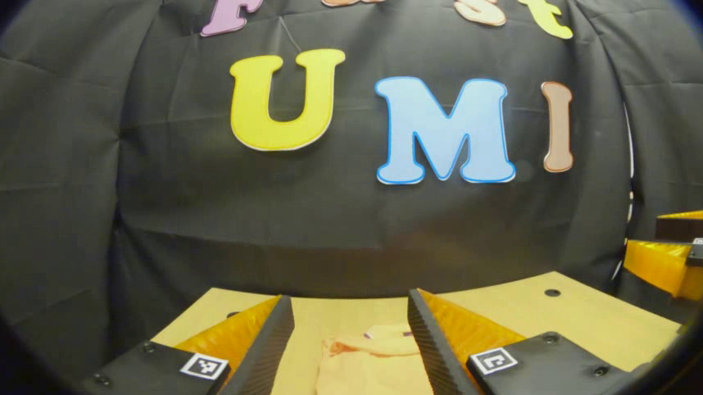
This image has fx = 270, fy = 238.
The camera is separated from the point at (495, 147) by 681 millimetres.
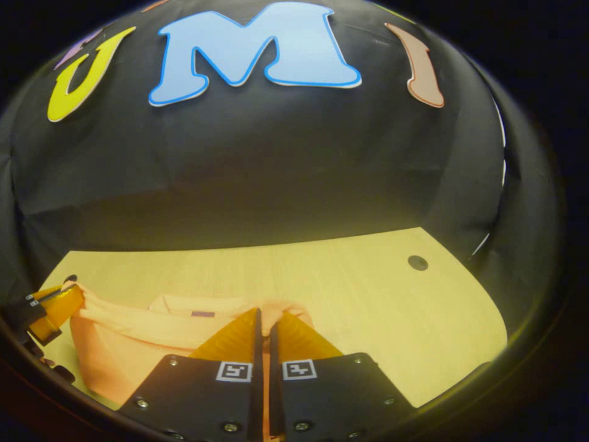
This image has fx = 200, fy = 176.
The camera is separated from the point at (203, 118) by 247 millimetres.
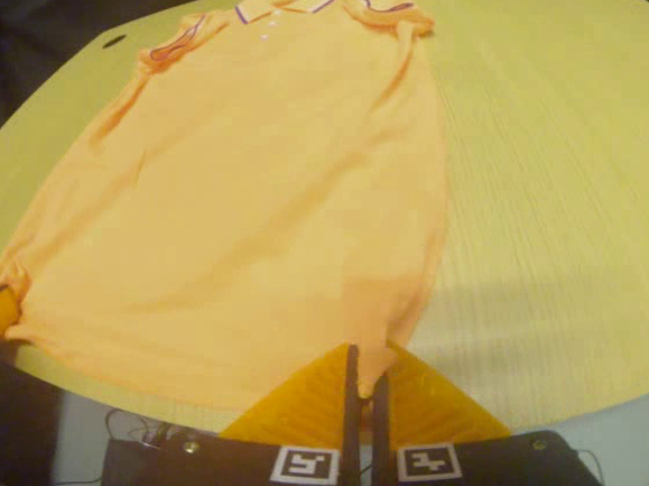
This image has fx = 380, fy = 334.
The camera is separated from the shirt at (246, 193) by 227 millimetres.
